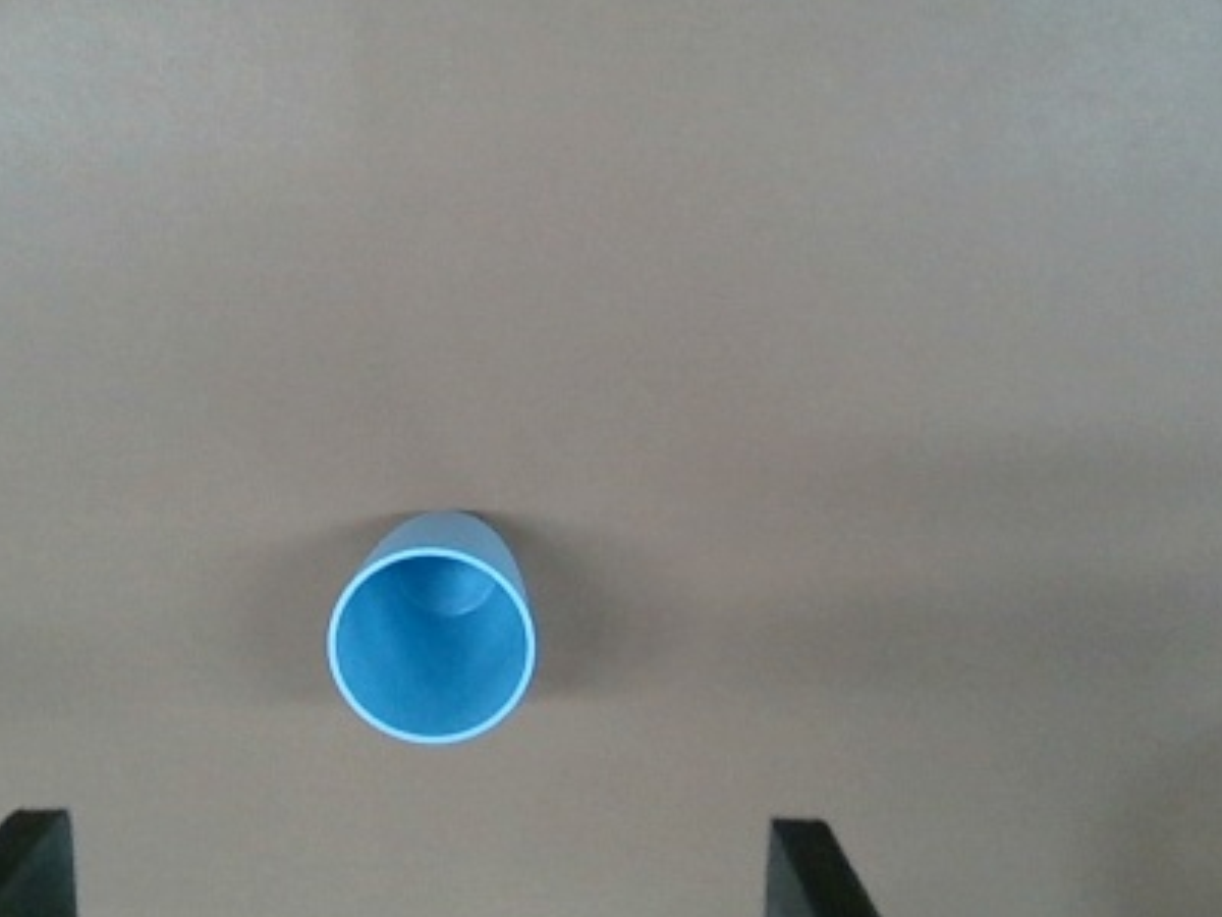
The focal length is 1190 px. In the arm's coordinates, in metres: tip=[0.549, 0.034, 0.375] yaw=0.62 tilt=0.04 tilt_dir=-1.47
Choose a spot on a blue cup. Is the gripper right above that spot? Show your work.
Blue cup: at (429, 640)
Spot straight below the gripper: (492, 426)
Error right in the image ≈ -0.028 m
Error up in the image ≈ -0.091 m
Image right, in the arm's axes = (cos(yaw), sin(yaw)) = (cos(0.62), sin(0.62)) = (0.814, 0.581)
Image up, in the arm's axes = (-sin(yaw), cos(yaw)) = (-0.581, 0.814)
Move = error right * image right + error up * image up = -0.028 * (0.814, 0.581) + (-0.091) * (-0.581, 0.814) = (0.030, -0.090) m
New position = tip + move = (0.549, 0.034) + (0.030, -0.090) = (0.579, -0.056) m
Distance to move = sqrt(0.030^2 + (-0.090)^2) = 0.095 m
Lined up (within 0.02 m)? 0.095 >= 0.02, so no
